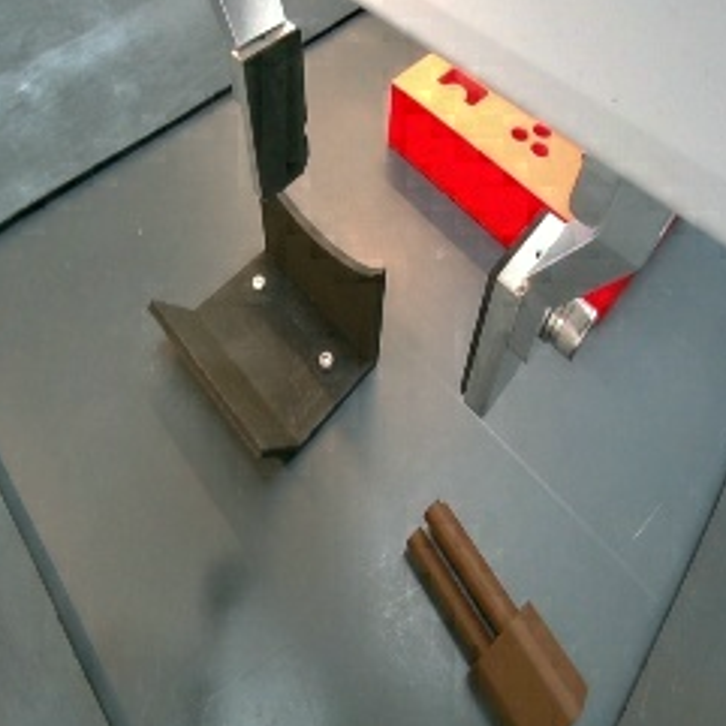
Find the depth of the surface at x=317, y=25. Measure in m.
I'd say 0.530 m.
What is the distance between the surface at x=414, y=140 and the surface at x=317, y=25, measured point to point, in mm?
I get 198 mm.
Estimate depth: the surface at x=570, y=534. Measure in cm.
Around 29.6 cm.
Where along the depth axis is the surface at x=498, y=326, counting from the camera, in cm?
It's roughly 11.6 cm from the lens.
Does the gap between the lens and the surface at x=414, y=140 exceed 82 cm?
No.
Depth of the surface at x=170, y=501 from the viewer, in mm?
It's about 293 mm away.
